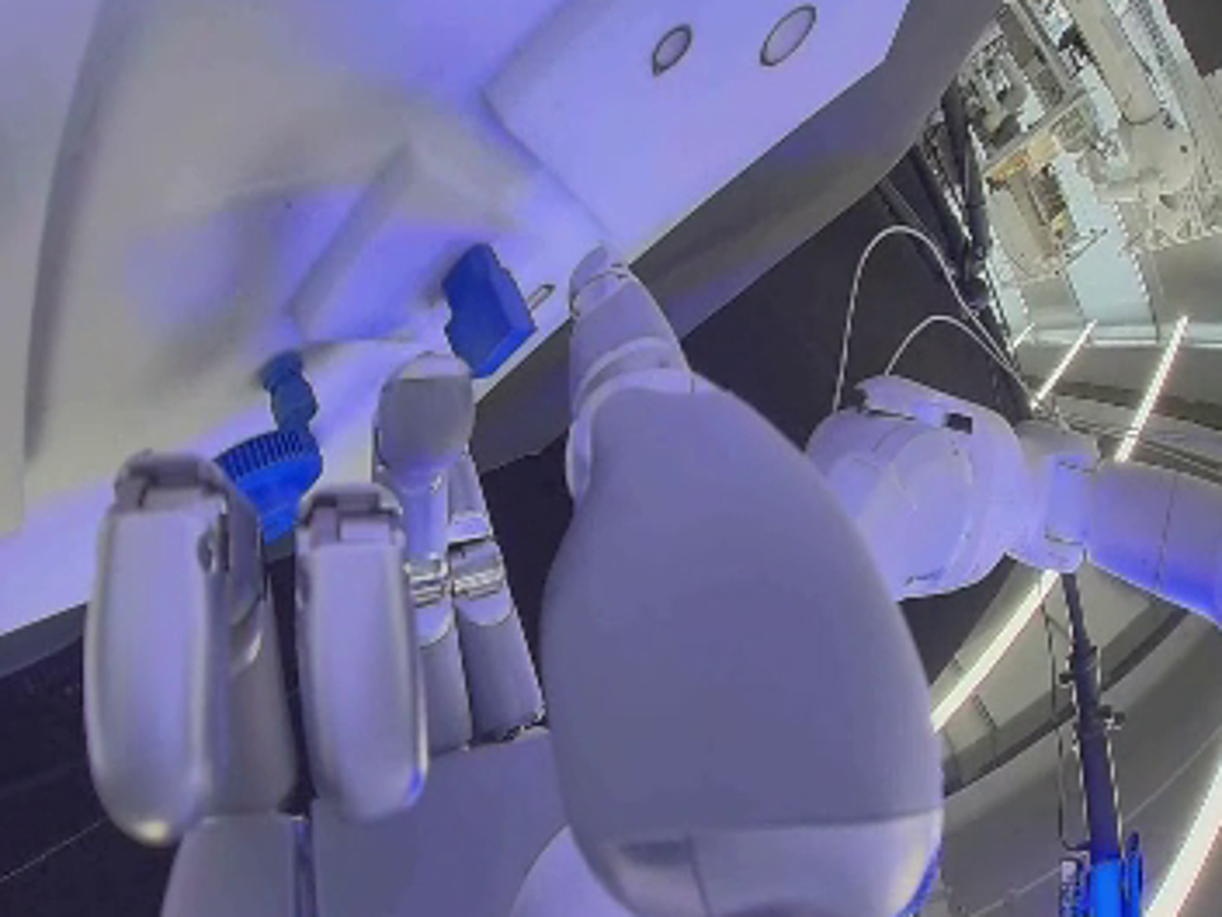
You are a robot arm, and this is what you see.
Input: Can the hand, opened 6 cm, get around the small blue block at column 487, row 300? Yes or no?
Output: Yes
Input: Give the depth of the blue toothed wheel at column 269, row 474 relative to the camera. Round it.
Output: Approx. 15 cm
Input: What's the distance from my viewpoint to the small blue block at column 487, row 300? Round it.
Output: Approx. 13 cm
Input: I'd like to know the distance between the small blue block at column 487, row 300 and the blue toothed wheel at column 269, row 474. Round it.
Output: Approx. 10 cm
